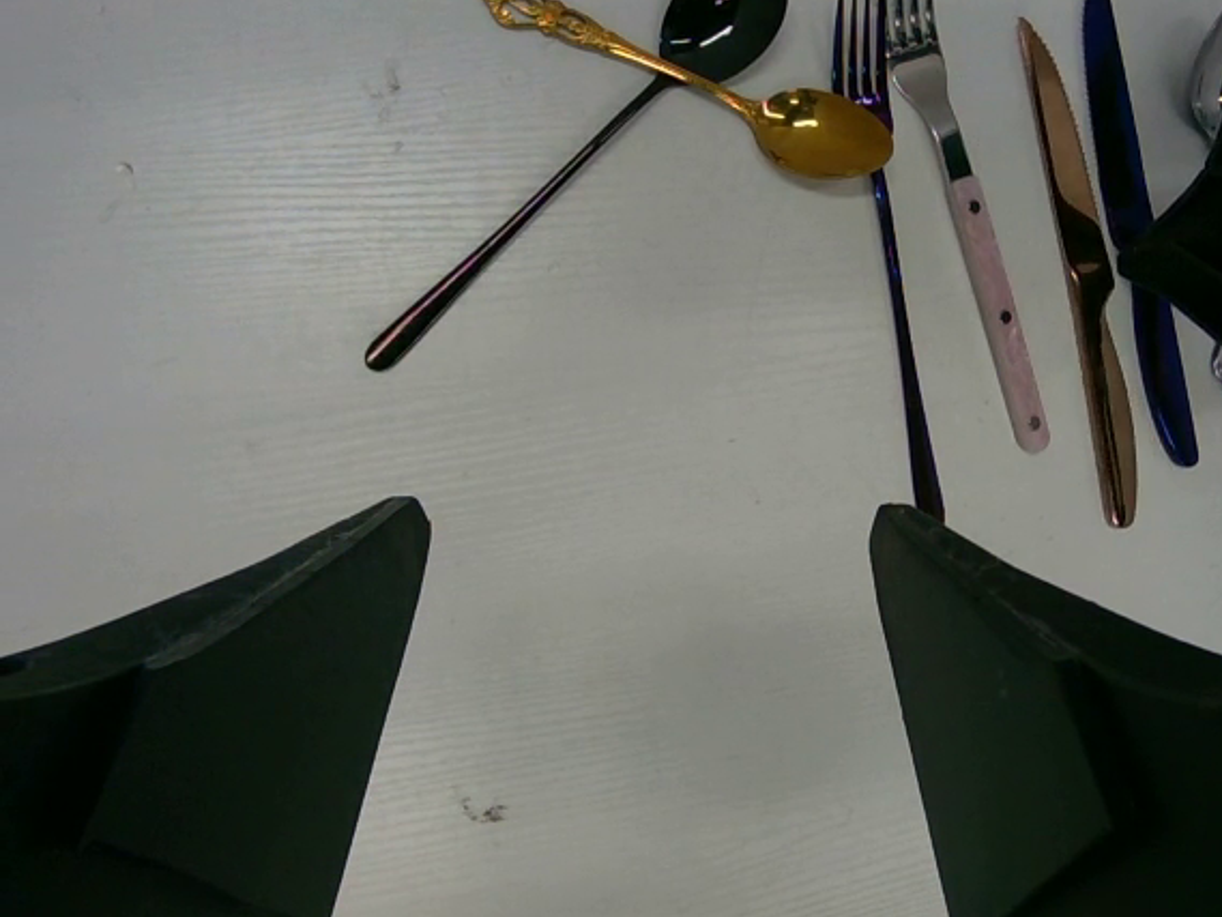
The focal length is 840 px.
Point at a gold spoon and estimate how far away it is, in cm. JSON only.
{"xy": [812, 132], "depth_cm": 31.2}
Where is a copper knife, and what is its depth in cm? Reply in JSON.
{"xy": [1089, 280], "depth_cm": 35.0}
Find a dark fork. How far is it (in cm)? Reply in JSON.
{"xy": [862, 71], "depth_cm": 32.7}
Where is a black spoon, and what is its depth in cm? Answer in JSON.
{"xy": [722, 18], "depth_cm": 30.3}
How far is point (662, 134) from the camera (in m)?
0.319
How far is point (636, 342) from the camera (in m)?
0.320
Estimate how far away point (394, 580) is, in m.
0.135
